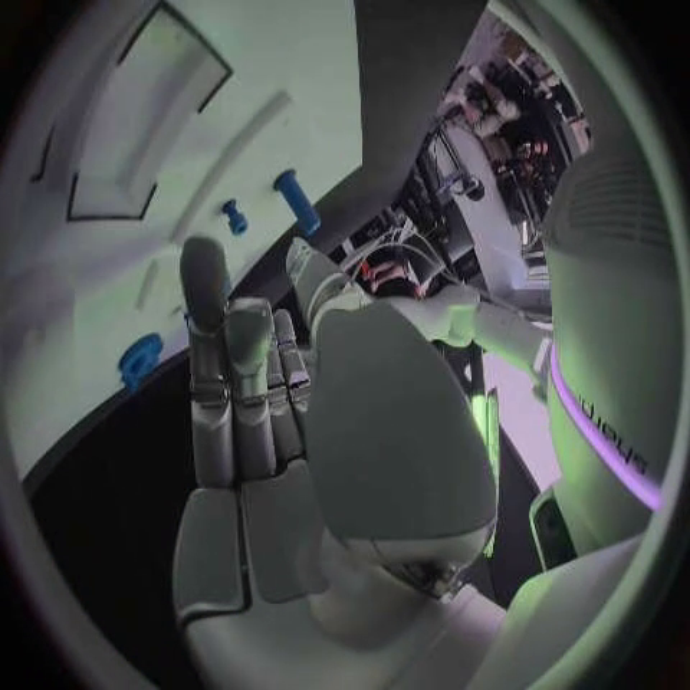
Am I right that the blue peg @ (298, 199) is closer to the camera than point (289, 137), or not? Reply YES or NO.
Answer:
NO
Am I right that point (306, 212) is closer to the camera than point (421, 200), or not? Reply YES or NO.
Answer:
YES
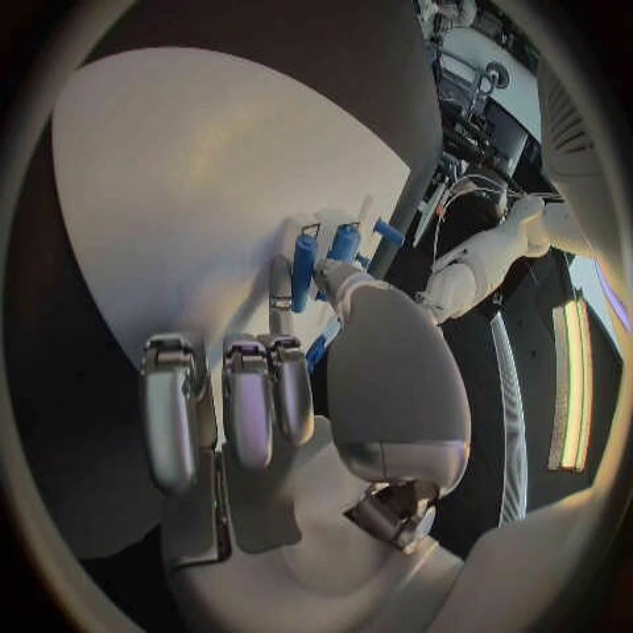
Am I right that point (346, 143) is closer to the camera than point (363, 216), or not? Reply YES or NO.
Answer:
YES
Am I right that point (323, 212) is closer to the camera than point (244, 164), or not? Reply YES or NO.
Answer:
NO
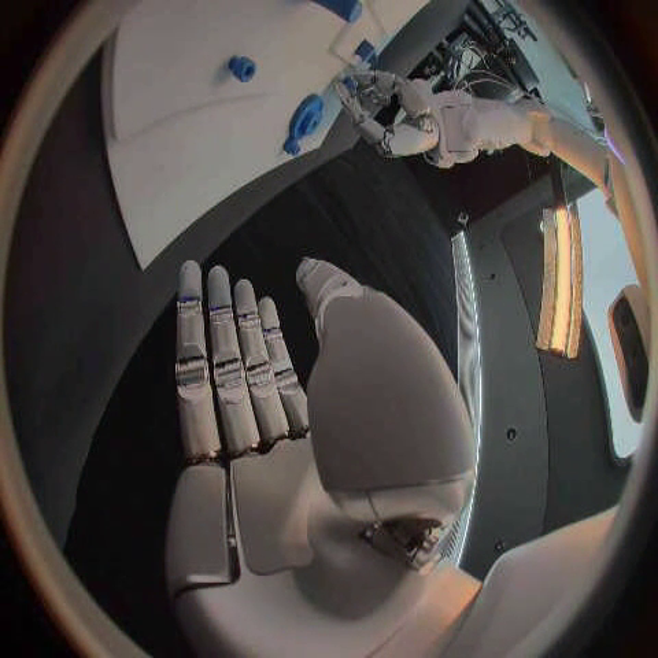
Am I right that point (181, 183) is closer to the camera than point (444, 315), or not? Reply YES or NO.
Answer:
YES
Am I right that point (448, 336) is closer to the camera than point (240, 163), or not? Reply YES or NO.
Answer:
NO
